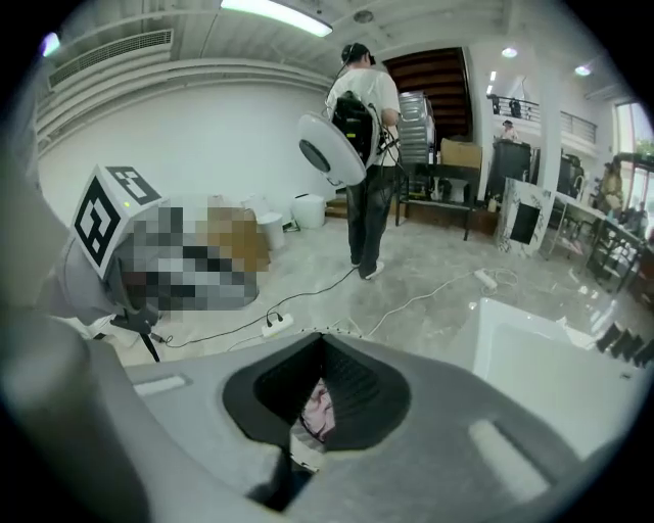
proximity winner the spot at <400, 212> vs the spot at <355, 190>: spot at <355, 190>
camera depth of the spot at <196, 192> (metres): 1.5
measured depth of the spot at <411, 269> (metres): 1.3
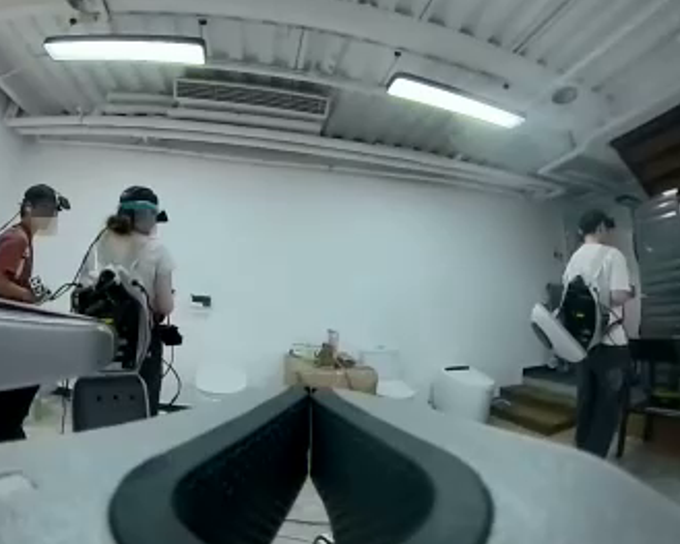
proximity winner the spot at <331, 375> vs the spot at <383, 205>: spot at <331, 375>
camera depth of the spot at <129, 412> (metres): 1.1
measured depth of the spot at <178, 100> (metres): 2.1
